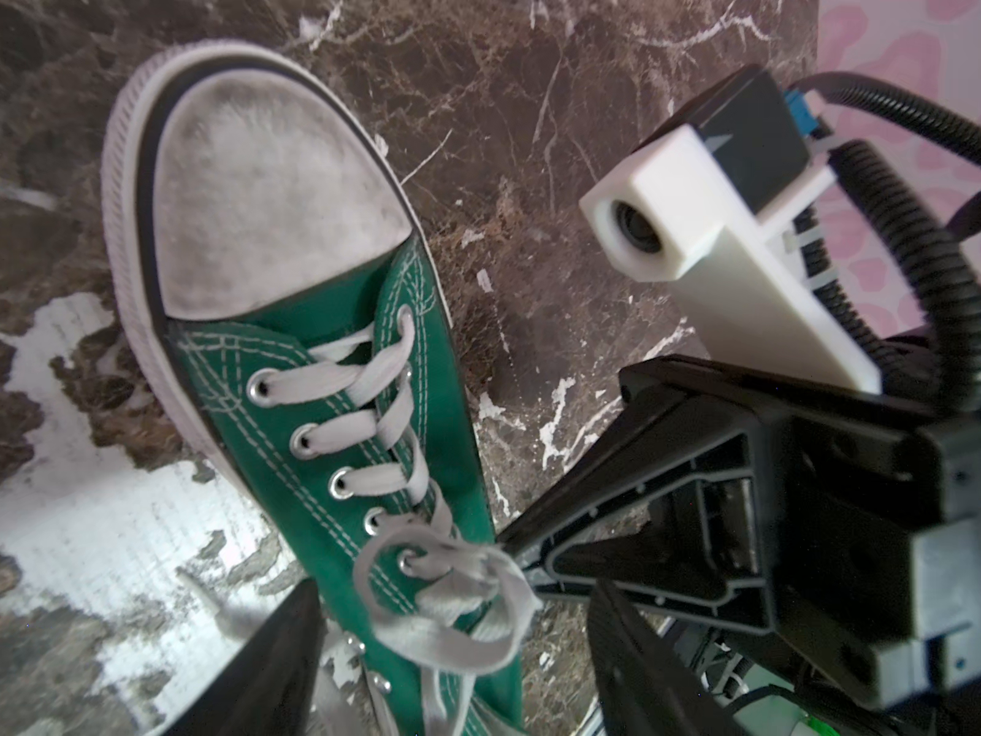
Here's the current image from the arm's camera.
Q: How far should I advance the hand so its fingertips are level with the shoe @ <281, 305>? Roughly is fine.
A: approx. 4 centimeters
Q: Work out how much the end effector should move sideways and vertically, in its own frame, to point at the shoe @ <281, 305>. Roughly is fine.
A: left 4 centimeters; up 5 centimeters
